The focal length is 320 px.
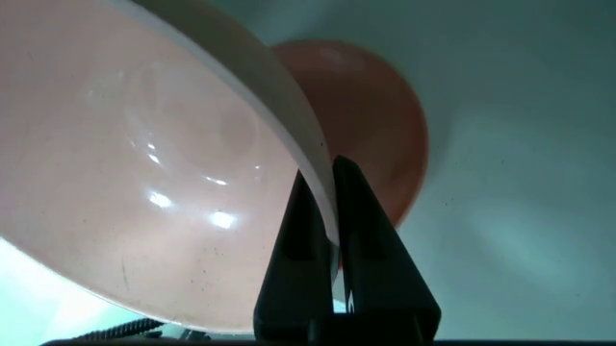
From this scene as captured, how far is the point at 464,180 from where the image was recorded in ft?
0.538

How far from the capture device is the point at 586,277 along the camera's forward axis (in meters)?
0.138

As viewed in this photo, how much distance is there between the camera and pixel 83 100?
13.2 cm

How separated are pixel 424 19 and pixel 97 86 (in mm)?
186

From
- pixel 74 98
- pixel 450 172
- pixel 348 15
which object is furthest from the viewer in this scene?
pixel 348 15

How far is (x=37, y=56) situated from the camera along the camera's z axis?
0.111 m

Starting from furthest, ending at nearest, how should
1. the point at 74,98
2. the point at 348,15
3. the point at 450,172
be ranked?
the point at 348,15 → the point at 450,172 → the point at 74,98

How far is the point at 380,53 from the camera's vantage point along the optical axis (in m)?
0.201

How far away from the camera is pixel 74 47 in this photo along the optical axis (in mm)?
113

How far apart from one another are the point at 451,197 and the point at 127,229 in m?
0.165

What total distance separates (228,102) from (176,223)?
7.2 centimetres

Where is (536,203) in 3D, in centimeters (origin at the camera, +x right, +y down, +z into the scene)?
(11.0, 1.3, 15.2)

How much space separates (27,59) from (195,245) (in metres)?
0.101

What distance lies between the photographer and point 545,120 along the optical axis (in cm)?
16.2

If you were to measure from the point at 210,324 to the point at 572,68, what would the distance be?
225 millimetres

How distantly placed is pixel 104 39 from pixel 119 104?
0.032 m

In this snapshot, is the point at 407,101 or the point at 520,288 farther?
the point at 407,101

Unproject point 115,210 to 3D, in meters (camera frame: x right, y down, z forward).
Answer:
(-0.096, 0.017, 0.155)

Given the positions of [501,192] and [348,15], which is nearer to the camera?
[501,192]

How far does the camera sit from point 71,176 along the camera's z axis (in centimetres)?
14.3

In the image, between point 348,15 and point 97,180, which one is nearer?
point 97,180

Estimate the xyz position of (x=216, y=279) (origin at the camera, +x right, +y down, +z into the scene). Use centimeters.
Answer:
(-4.5, 5.0, 15.2)

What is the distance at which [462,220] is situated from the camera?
15.8 cm
